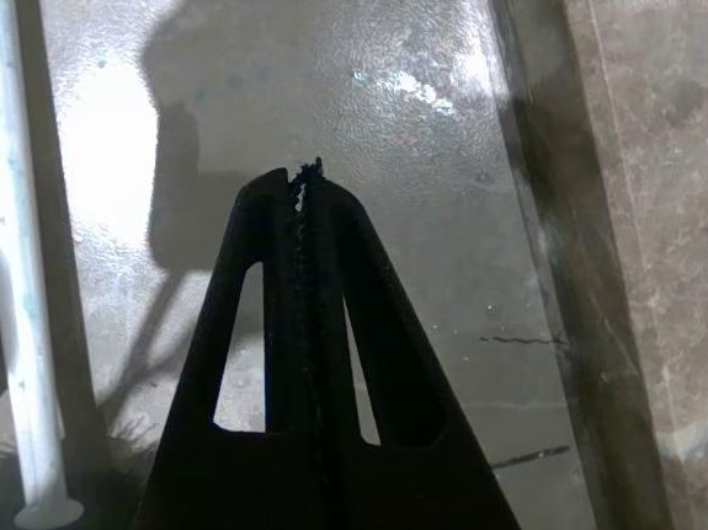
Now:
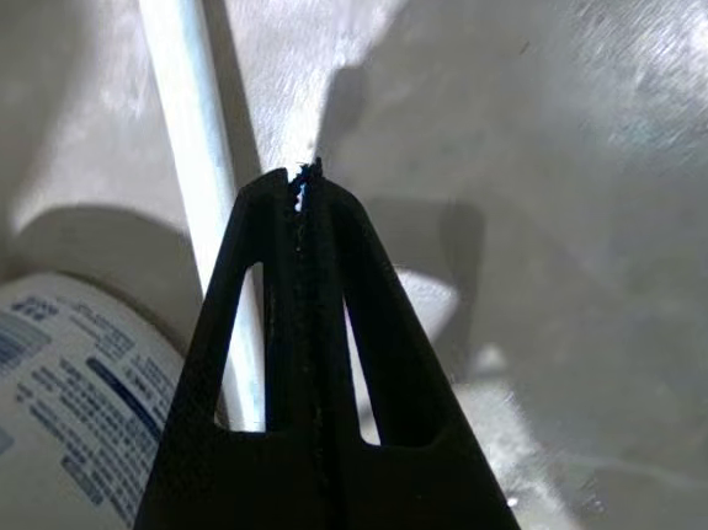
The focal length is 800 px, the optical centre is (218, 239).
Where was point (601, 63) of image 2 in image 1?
[376, 15]
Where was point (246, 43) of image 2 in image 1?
out of view
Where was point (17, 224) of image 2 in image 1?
out of view
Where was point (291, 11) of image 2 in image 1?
out of view
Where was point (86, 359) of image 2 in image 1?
out of view
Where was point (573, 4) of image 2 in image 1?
out of view
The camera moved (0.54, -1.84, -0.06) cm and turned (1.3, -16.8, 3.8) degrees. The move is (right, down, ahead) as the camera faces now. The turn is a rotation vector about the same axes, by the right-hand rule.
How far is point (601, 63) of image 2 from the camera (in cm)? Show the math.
Match in image 1: (376, 15)
Lens distortion: small
Without the rotation = (376, 15) rotated by (-1.3, 16.8, -3.8) degrees = (623, -8)
Parallax in y = -8 - 63 = -71 px
Pixels from centre = -8 - 239 = -247 px
Depth = (focal length * move down - pixels from centre * move ahead) / parallax = (800 * (-1.84) - (-247) * (-0.06)) / (-71) = (-1472 - 14.82) / (-71) = -1486.82 / (-71) = 20.9 cm
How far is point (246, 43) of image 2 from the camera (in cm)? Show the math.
Match in image 1: out of view, so can't triangulate
Estimated depth: about 23.8 cm
